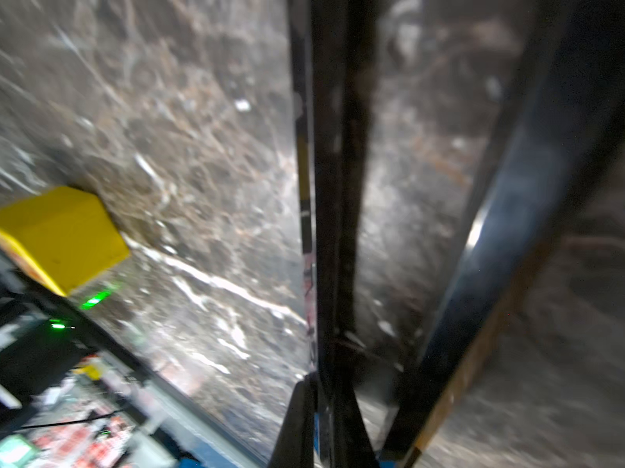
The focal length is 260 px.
line length the surface at (392, 100) to the surface at (395, 433) ... 9.4 cm
camera depth of the surface at (249, 433) ... 21.8 cm
distance camera to the surface at (71, 164) ... 10.0 cm
the surface at (106, 98) depth (from camera) ... 7.1 cm
the surface at (247, 373) distance from lens ... 13.4 cm
camera-to-surface at (392, 100) distance ... 4.1 cm
the surface at (86, 144) depth (from camera) ... 8.8 cm
